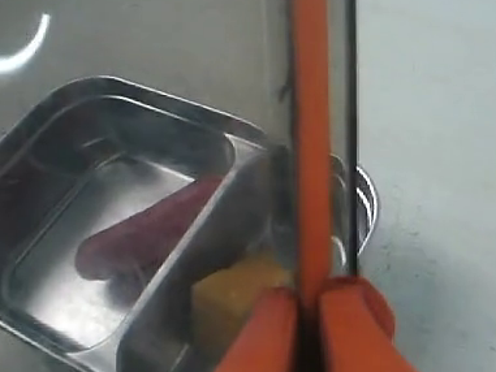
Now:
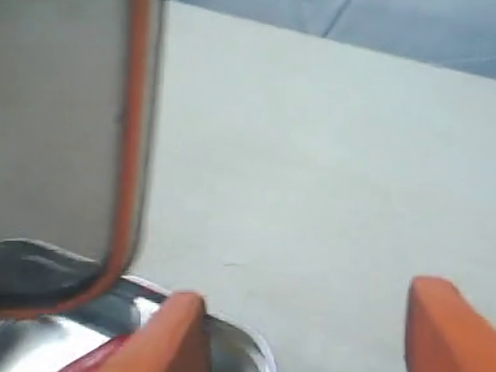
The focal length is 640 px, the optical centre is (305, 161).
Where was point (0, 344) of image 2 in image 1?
[94, 182]
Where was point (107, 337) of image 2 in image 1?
[194, 178]
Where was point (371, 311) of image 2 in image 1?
[478, 151]
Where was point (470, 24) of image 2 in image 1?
out of view
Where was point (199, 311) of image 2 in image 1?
on the gripper
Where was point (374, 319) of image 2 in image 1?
[481, 158]
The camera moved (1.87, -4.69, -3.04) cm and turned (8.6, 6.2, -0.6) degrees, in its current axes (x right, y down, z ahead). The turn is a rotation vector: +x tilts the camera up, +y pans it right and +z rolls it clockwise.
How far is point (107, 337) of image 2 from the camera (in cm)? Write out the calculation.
Match in image 1: (194, 178)
Lens distortion: small
With the camera's turn undone = (194, 178) rotated by (-8.6, -6.2, 0.6) degrees = (118, 275)
Disparity in y = 275 - 337 = -62 px
Pixels from centre = 275 - 161 = 114 px
Depth = (focal length * move down - pixels from centre * move ahead) / disparity = (640 * (-4.69) - 114 * (-3.04)) / (-62) = (-3001.6 - (-346.56)) / (-62) = -2655.04 / (-62) = 42.8 cm
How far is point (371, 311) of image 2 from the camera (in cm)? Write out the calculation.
Match in image 1: (478, 151)
Lens distortion: small
With the camera's turn undone = (478, 151) rotated by (-8.6, -6.2, 0.6) degrees = (406, 248)
Disparity in y = 248 - 311 = -63 px
Pixels from centre = 248 - 161 = 87 px
Depth = (focal length * move down - pixels from centre * move ahead) / disparity = (640 * (-4.69) - 87 * (-3.04)) / (-63) = (-3001.6 - (-264.48)) / (-63) = -2737.12 / (-63) = 43.4 cm
